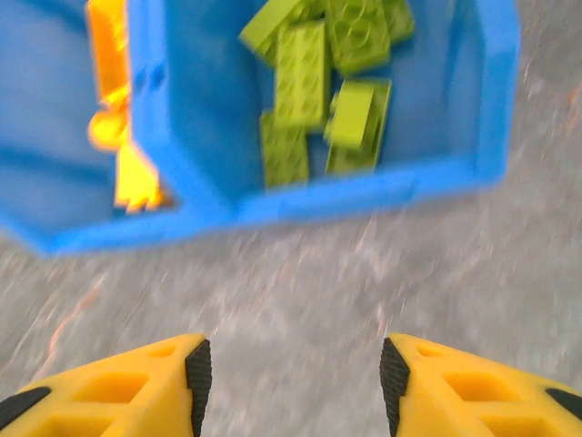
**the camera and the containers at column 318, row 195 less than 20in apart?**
Yes

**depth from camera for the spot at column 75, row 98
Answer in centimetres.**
29.3cm

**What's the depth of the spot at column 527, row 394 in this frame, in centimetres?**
6.1cm

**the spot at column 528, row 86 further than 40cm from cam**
No

